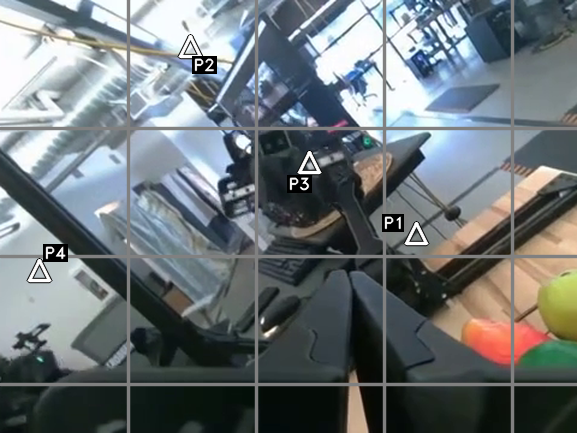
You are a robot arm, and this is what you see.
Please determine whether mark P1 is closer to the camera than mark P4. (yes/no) yes
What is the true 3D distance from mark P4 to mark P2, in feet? 9.8
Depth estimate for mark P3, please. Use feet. 1.7
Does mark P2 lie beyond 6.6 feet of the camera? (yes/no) yes
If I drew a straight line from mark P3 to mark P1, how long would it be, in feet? 7.6
